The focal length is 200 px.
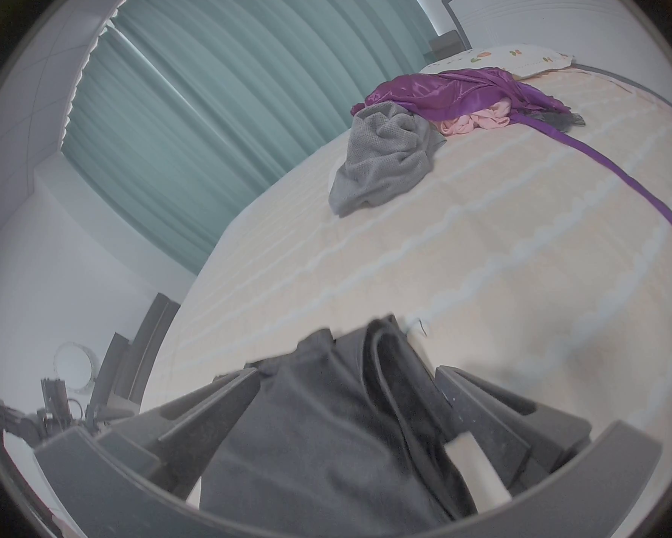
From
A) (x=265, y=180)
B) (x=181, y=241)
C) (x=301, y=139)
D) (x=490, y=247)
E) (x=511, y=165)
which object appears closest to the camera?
(x=490, y=247)

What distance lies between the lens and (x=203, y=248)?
199.4cm

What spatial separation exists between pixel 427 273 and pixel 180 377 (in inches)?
22.77

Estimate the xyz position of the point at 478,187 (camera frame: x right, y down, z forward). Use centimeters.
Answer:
(16.4, -9.6, 18.6)

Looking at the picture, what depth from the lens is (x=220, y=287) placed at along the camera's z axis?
1.756 ft

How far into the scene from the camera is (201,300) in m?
0.614

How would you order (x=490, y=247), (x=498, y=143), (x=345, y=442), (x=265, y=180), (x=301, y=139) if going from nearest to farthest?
(x=345, y=442) → (x=490, y=247) → (x=498, y=143) → (x=301, y=139) → (x=265, y=180)

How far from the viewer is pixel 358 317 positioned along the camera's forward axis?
7.30 inches

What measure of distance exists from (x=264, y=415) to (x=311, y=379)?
2.70 inches

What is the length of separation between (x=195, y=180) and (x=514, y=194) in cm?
205.8

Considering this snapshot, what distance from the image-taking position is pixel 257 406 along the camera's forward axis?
0.168 meters

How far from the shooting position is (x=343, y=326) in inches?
7.42

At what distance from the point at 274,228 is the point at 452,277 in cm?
49.1

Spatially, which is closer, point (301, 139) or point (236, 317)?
point (236, 317)

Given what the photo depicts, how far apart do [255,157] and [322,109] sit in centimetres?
62.2

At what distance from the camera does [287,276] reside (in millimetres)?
319

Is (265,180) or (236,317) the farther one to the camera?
(265,180)

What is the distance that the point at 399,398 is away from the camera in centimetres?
11.0

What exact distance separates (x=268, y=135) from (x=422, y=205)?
4.890ft

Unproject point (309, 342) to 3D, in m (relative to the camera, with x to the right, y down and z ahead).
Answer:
(-0.026, 0.071, 0.182)

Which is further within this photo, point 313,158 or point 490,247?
point 313,158

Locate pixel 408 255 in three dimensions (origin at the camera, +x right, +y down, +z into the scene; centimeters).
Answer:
(7.4, -1.5, 19.3)

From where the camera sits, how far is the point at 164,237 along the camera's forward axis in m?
1.837
